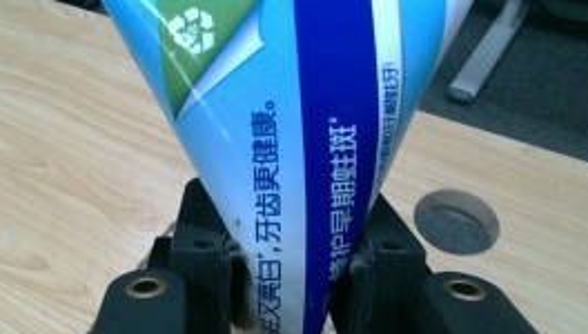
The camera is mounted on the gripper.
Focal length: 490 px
Measured in 3D, the distance from the blue-and-white toothpaste tube at (290, 152) to the spot at (197, 217) is two centimetres.
Measured in 3D, the distance from the spot at (185, 288) to the spot at (121, 130) is thirty-two centimetres.
Measured in 3D, the distance from the spot at (112, 203) to the spot at (566, 43) is one hundred forty-nine centimetres.
Measured in 3D, the distance from the spot at (103, 221) to the spot at (477, 45) is one hundred thirty-six centimetres.
From where the picture was taken, the blue-and-white toothpaste tube at (290, 152) is about seven centimetres away.
The scene depth at the spot at (566, 43) is one hundred forty-six centimetres.
